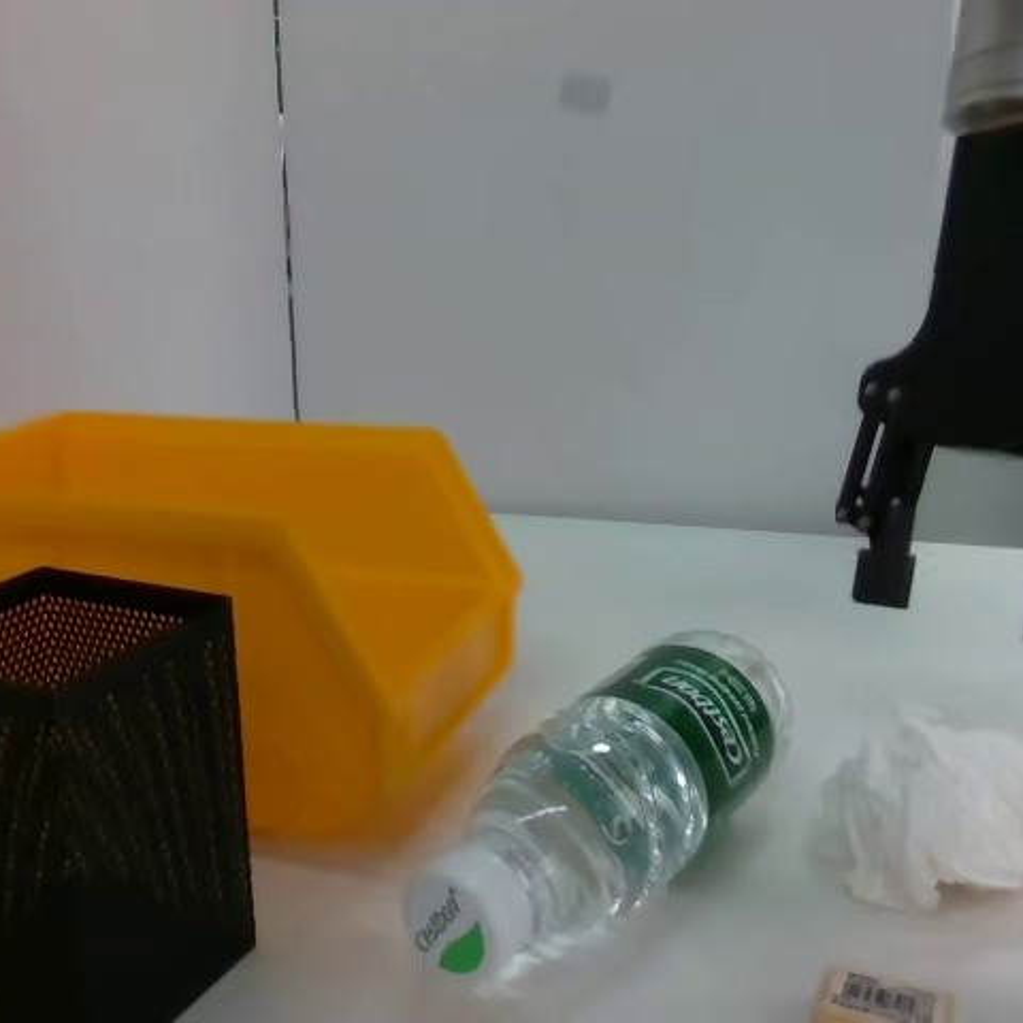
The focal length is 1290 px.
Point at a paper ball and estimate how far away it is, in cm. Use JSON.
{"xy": [938, 810], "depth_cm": 38.5}
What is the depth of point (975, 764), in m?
0.391
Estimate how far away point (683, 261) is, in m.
0.785
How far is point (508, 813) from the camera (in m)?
0.360
